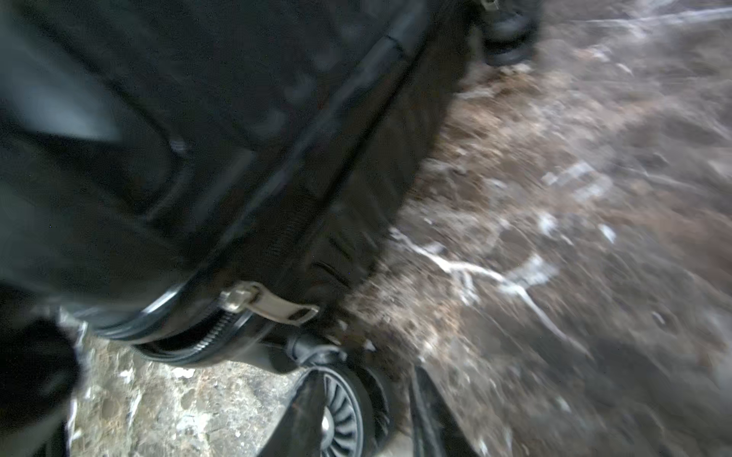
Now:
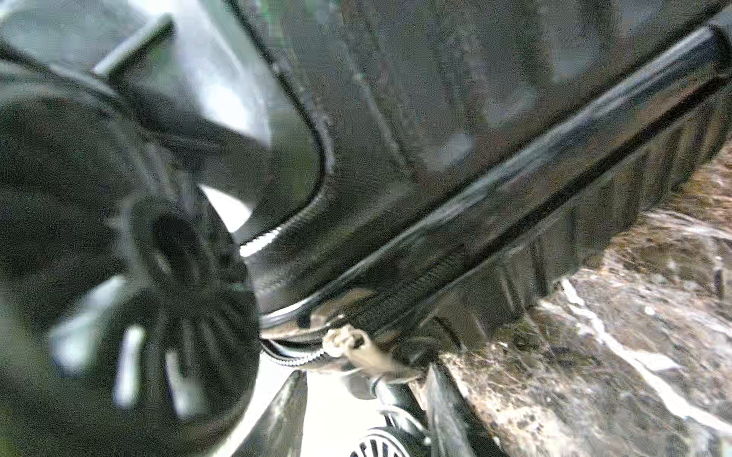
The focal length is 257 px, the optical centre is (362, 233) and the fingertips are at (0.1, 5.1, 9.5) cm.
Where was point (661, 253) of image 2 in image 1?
[429, 186]
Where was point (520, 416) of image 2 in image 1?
[380, 318]
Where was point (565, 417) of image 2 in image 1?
[402, 304]
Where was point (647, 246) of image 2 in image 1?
[423, 184]
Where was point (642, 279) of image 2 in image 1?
[422, 204]
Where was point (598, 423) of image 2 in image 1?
[416, 297]
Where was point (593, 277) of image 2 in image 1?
[400, 212]
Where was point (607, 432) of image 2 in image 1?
[421, 299]
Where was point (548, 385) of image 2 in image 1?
[390, 291]
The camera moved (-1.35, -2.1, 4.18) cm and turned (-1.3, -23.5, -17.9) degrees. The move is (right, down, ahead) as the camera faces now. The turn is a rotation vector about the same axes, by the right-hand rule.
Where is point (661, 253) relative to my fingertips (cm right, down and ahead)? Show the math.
Same point in image 1: (429, 186)
Lens distortion: small
Without the rotation = (429, 186) rotated by (1.3, 23.5, 17.9) degrees = (579, 216)
Parallax in x = 579 - 661 = -82 px
Pixels from centre = 579 - 362 = 217 px
Depth = (focal length * move right - pixels from centre * move ahead) / parallax = (257 * (-1.35) - 217 * 4.18) / (-82) = (-346.95 - 907.06) / (-82) = -1254.01 / (-82) = 15.3 cm
Right of the camera = (x - centre x) * depth / focal length = (661 - 362) * 15.3 / 257 = 17.8 cm
Down from the camera = (y - centre y) * depth / focal length = (253 - 233) * 15.3 / 257 = 1.2 cm
From the fingertips = (right, down, depth) - fingertips = (17.8, 1.2, 15.3) - (0.1, 5.1, 9.5) = (17.7, -3.9, 5.8) cm
Between the fingers? no
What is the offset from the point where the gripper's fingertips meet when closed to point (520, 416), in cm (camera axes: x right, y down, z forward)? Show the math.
Same point in image 1: (380, 318)
Lens distortion: small
Without the rotation = (380, 318) rotated by (1.3, 23.5, 17.9) degrees = (463, 339)
Parallax in y = 339 - 416 = -77 px
Pixels from centre = 339 - 233 = 106 px
Depth = (focal length * move down - pixels from centre * move ahead) / parallax = (257 * (-2.1) - 106 * 4.18) / (-77) = (-539.7 - 443.08) / (-77) = -982.78 / (-77) = 12.8 cm
Right of the camera: about 7.9 cm
Down from the camera: about 8.6 cm
From the fingertips = (right, down, depth) - fingertips = (7.9, 8.6, 12.8) - (0.1, 5.1, 9.5) = (7.8, 3.5, 3.3) cm
Between the fingers? no
